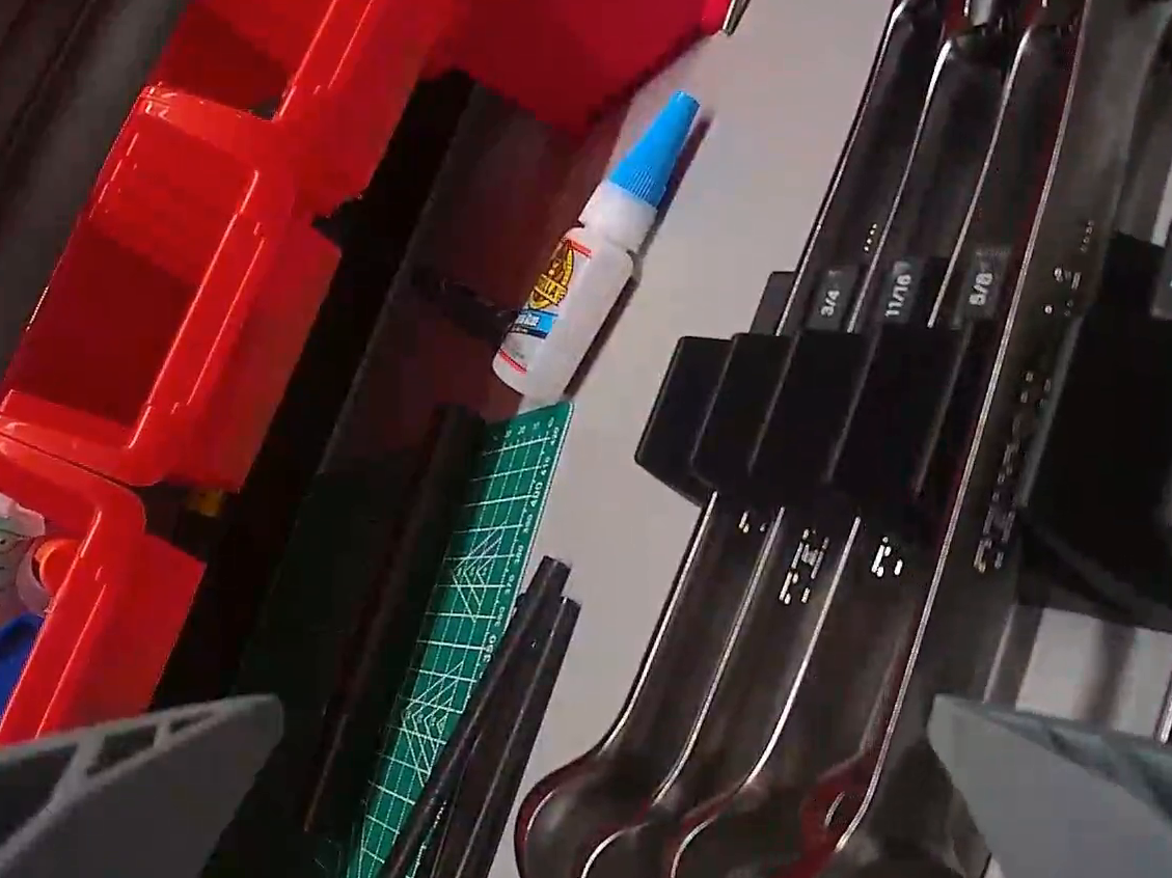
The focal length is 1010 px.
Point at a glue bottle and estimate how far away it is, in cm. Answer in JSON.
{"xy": [597, 261], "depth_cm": 31.5}
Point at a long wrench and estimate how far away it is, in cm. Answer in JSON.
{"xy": [671, 689], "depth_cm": 18.5}
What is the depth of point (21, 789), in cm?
8.2
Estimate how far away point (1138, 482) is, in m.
0.120
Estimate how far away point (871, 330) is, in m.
0.174
